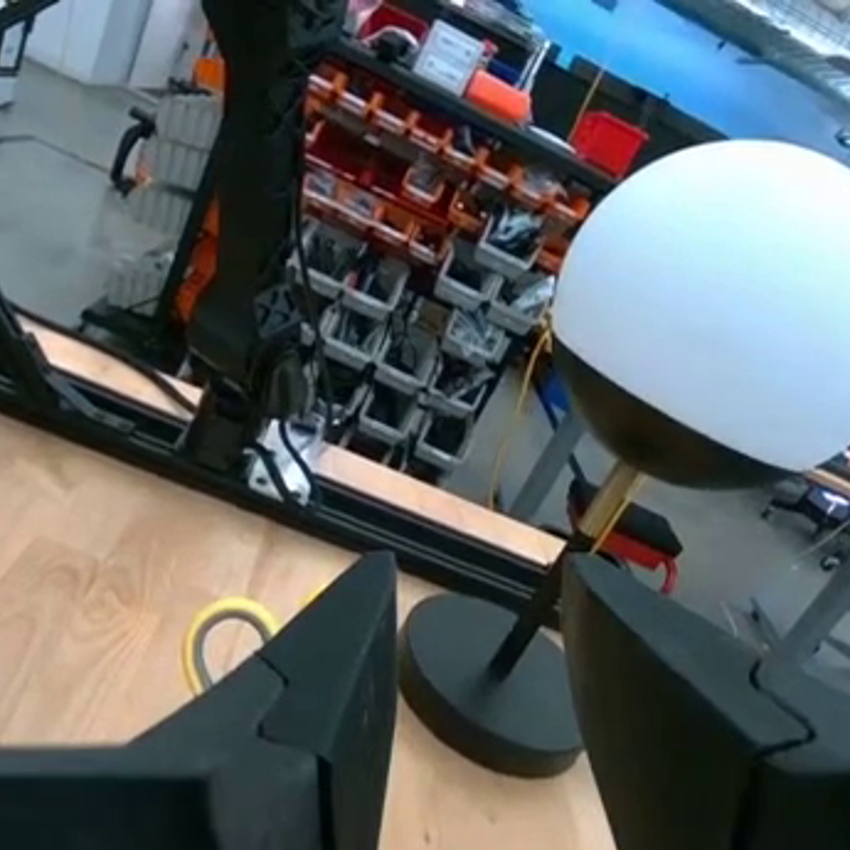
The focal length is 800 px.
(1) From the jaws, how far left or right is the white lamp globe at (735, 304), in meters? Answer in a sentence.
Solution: The arm's lateral step to align the jaws with the white lamp globe at (735, 304) is 0.159 meters right.
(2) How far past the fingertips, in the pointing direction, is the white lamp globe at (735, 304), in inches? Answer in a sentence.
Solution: Measured along the approach axis, the fingertips are short of the white lamp globe at (735, 304) by 11.9 inches.
